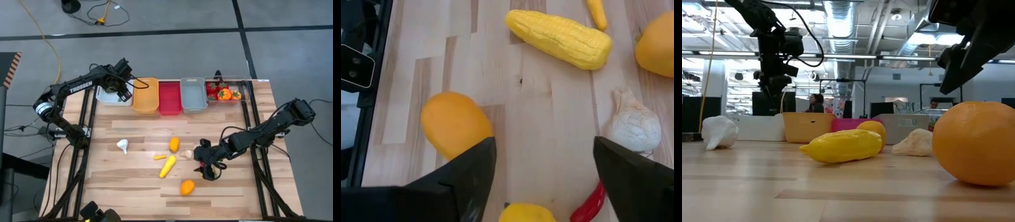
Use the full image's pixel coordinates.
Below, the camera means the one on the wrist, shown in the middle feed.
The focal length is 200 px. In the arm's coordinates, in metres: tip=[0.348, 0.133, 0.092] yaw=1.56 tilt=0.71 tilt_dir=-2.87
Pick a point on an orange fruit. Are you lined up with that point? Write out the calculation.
Orange fruit: pixel (453, 122)
Spot straight below the gripper: (560, 160)
Error right in the image ~ -0.085 m
Error up in the image ~ 0.029 m
Image right, in the arm's axes = (cos(yaw), sin(yaw)) = (cos(1.56), sin(1.56)) = (0.011, 1.000)
Image up, in the arm's axes = (-sin(yaw), cos(yaw)) = (-1.000, 0.011)
Move = error right * image right + error up * image up = -0.085 * (0.011, 1.000) + 0.029 * (-1.000, 0.011) = (-0.030, -0.085) m
Goal = tip + move = (0.348, 0.133) + (-0.030, -0.085) = (0.318, 0.048) m
Length of the move = sqrt((-0.030)**2 + (-0.085)**2) = 0.090 m
Lined up (within 0.02 m)? 0.090 >= 0.02, so no
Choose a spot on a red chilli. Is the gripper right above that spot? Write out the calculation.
Red chilli: pixel (591, 204)
Spot straight below the gripper: (560, 160)
Error right in the image ~ 0.025 m
Error up in the image ~ -0.038 m
Image right, in the arm's axes = (cos(yaw), sin(yaw)) = (cos(1.56), sin(1.56)) = (0.011, 1.000)
Image up, in the arm's axes = (-sin(yaw), cos(yaw)) = (-1.000, 0.011)
Move = error right * image right + error up * image up = 0.025 * (0.011, 1.000) + (-0.038) * (-1.000, 0.011) = (0.038, 0.025) m
Goal = tip + move = (0.348, 0.133) + (0.038, 0.025) = (0.386, 0.158) m
Length of the move = sqrt(0.038**2 + 0.025**2) = 0.045 m
Lined up (within 0.02 m)? 0.045 >= 0.02, so no
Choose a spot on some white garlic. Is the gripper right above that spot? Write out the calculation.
White garlic: pixel (635, 125)
Spot straight below the gripper: (560, 160)
Error right in the image ~ 0.062 m
Error up in the image ~ 0.021 m
Image right, in the arm's axes = (cos(yaw), sin(yaw)) = (cos(1.56), sin(1.56)) = (0.011, 1.000)
Image up, in the arm's axes = (-sin(yaw), cos(yaw)) = (-1.000, 0.011)
Move = error right * image right + error up * image up = 0.062 * (0.011, 1.000) + 0.021 * (-1.000, 0.011) = (-0.020, 0.062) m
Goal = tip + move = (0.348, 0.133) + (-0.020, 0.062) = (0.328, 0.195) m
Length of the move = sqrt((-0.020)**2 + 0.062**2) = 0.065 m
Lined up (within 0.02 m)? 0.065 >= 0.02, so no
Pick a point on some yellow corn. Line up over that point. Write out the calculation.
Yellow corn: pixel (561, 38)
Spot straight below the gripper: (560, 160)
Error right in the image ~ 0.010 m
Error up in the image ~ 0.109 m
Image right, in the arm's axes = (cos(yaw), sin(yaw)) = (cos(1.56), sin(1.56)) = (0.011, 1.000)
Image up, in the arm's axes = (-sin(yaw), cos(yaw)) = (-1.000, 0.011)
Move = error right * image right + error up * image up = 0.010 * (0.011, 1.000) + 0.109 * (-1.000, 0.011) = (-0.109, 0.011) m
Goal = tip + move = (0.348, 0.133) + (-0.109, 0.011) = (0.239, 0.144) m
Length of the move = sqrt((-0.109)**2 + 0.011**2) = 0.110 m
Lined up before moving (within 0.02 m)? 0.110 >= 0.02, so no
